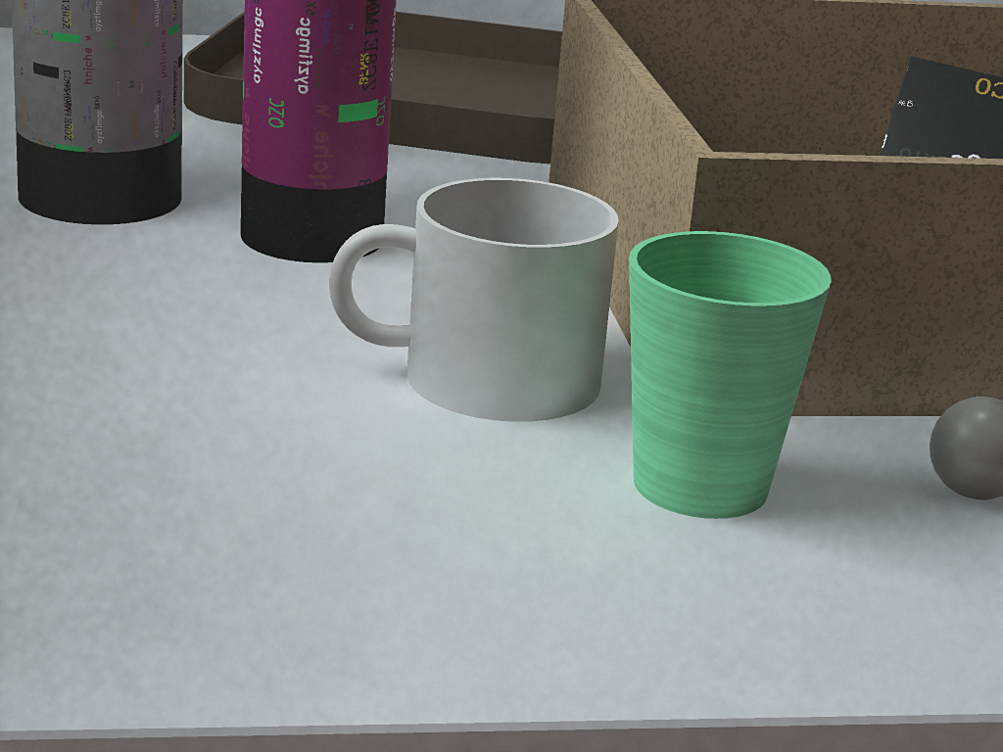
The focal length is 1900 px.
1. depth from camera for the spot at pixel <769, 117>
Roughly 1.105 m.
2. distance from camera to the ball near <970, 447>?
Roughly 0.769 m.
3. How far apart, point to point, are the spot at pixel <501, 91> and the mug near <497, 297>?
Roughly 0.505 m.
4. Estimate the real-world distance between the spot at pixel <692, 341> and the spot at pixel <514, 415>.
Roughly 0.128 m.
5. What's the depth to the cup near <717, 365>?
Roughly 0.723 m.
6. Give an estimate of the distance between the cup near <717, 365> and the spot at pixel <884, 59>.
Roughly 0.441 m.
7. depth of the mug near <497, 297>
Roughly 0.803 m.
